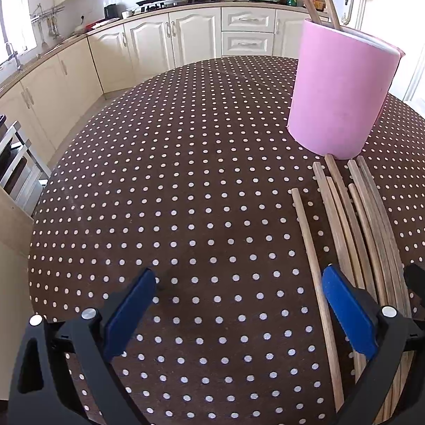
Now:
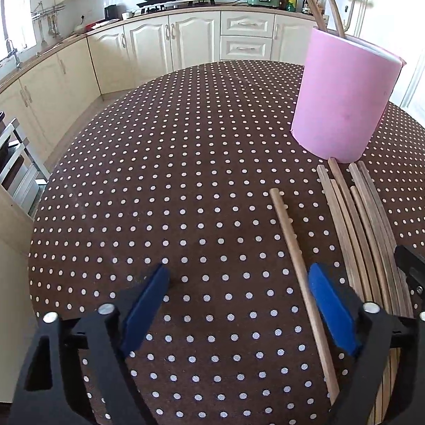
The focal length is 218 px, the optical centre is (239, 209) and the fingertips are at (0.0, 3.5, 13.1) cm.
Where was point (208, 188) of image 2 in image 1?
[199, 189]
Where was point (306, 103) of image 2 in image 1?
[302, 98]
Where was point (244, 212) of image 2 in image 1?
[235, 213]
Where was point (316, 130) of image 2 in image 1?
[312, 126]
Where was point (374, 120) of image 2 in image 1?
[371, 116]
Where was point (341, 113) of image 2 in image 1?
[337, 108]
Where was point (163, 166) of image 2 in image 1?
[156, 167]
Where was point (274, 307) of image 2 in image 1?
[264, 311]
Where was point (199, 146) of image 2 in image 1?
[192, 145]
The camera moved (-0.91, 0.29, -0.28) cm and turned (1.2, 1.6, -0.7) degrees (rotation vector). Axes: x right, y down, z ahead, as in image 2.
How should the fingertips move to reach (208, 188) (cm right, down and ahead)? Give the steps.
In image 1: (199, 189)
Lens distortion: small
Without the rotation = (199, 189) rotated by (-1.2, -1.6, 0.7) degrees = (193, 193)
Parallax in x = 193 − 208 = -15 px
Pixels from centre = 193 − 239 = -46 px
Depth = (focal length × move right − pixels from centre × move ahead) ÷ parallax = (218 × (-0.91) − (-46) × (-0.28)) ÷ (-15) = (-198.38 − 12.88) ÷ (-15) = -211.26 ÷ (-15) = 14.1 cm
Right of the camera = (x − centre x) × depth ÷ focal length = (208 − 239) × 14.1 ÷ 218 = -2.0 cm
Down from the camera = (y − centre y) × depth ÷ focal length = (188 − 209) × 14.1 ÷ 218 = -1.4 cm
Offset = (right, down, depth) − fingertips = (-2.0, -1.4, 14.1) − (0.0, 3.5, 13.1) = (-2.0, -4.9, 1.0) cm
If I closed now, would that point be between the fingertips? no
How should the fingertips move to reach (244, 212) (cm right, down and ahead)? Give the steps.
In image 1: (235, 213)
Lens distortion: small
Without the rotation = (235, 213) rotated by (-1.2, -1.6, 0.7) degrees = (229, 217)
Parallax in x = 229 − 244 = -15 px
Pixels from centre = 229 − 239 = -10 px
Depth = (focal length × move right − pixels from centre × move ahead) ÷ parallax = (218 × (-0.91) − (-10) × (-0.28)) ÷ (-15) = (-198.38 − 2.8) ÷ (-15) = -201.18 ÷ (-15) = 13.4 cm
Right of the camera = (x − centre x) × depth ÷ focal length = (244 − 239) × 13.4 ÷ 218 = 0.3 cm
Down from the camera = (y − centre y) × depth ÷ focal length = (212 − 209) × 13.4 ÷ 218 = 0.2 cm
Offset = (right, down, depth) − fingertips = (0.3, 0.2, 13.4) − (0.0, 3.5, 13.1) = (0.3, -3.3, 0.3) cm
If I closed now, would that point be between the fingertips? no
